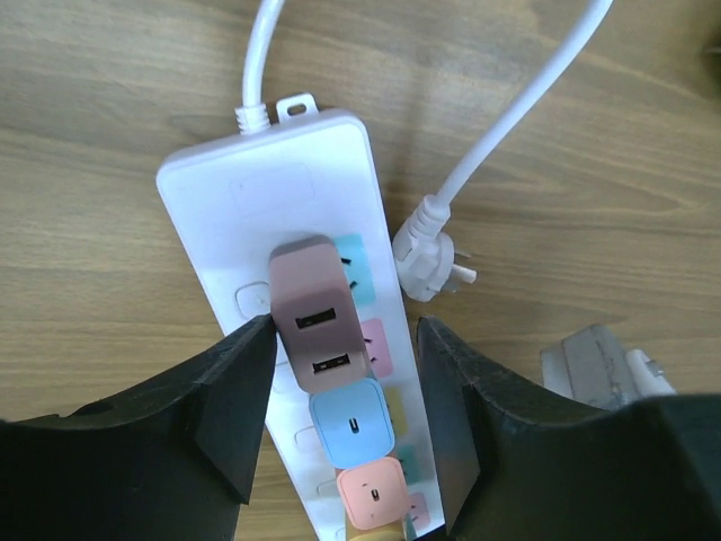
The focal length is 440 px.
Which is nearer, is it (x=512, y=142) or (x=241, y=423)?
(x=241, y=423)

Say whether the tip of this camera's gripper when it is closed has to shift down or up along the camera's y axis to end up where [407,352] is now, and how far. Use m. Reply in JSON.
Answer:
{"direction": "down", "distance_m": 0.019}

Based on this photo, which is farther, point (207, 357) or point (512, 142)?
point (512, 142)

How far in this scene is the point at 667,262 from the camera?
257 mm

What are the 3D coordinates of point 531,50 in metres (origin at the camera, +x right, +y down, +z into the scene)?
(0.072, -0.098, 0.188)

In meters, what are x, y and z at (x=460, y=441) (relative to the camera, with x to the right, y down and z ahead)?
(0.020, 0.034, 0.092)

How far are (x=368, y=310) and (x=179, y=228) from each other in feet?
0.271

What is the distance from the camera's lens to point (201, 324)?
0.214 metres

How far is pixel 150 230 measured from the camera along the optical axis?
0.189 meters

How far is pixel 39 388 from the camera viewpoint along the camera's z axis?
211 millimetres

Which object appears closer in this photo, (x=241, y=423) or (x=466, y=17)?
(x=241, y=423)

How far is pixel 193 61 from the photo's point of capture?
6.51 inches

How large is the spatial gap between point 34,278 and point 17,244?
16 mm

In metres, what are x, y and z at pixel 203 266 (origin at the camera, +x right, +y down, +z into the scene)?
(-0.062, -0.004, 0.170)

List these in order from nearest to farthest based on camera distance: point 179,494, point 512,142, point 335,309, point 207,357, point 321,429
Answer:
point 179,494 < point 207,357 < point 335,309 < point 321,429 < point 512,142

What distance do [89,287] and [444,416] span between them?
0.169 metres

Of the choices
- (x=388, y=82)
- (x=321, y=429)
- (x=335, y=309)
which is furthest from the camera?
(x=388, y=82)

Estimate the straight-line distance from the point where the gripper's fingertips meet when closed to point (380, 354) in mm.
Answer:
58

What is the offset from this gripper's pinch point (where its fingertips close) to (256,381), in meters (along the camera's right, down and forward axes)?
(-0.025, 0.014, -0.024)

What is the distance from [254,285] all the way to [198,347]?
0.212ft

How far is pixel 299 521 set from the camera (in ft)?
0.954

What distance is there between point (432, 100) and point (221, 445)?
0.159m

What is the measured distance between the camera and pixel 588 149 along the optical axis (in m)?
0.215

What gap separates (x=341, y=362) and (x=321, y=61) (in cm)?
11.8

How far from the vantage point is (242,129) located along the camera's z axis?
6.43 inches

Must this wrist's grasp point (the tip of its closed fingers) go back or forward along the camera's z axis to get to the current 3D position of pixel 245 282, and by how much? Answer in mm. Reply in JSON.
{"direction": "forward", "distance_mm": 27}

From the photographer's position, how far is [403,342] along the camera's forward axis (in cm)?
20.4
